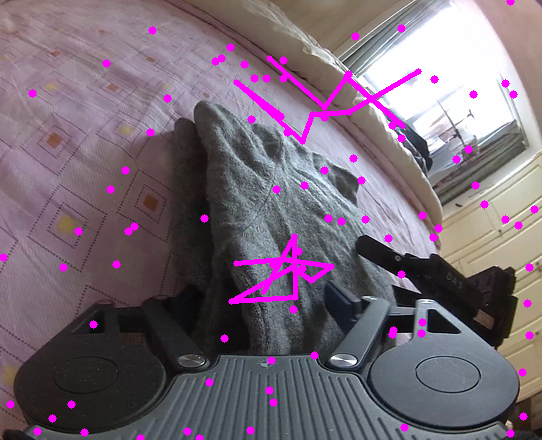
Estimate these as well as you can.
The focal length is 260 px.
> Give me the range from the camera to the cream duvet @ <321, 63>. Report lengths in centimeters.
57.4
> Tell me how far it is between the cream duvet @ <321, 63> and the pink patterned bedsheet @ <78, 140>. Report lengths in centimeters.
62.2
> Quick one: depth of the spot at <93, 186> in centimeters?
12.9
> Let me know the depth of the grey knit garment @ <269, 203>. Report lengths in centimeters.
16.5
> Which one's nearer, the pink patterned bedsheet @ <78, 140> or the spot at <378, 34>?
pink patterned bedsheet @ <78, 140>
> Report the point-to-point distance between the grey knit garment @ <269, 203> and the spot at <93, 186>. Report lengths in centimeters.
11.4
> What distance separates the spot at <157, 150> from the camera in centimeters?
18.1
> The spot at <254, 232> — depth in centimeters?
14.0
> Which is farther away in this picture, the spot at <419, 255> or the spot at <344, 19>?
spot at <344, 19>
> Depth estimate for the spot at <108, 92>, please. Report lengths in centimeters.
16.9
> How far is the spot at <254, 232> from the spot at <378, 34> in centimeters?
260.8
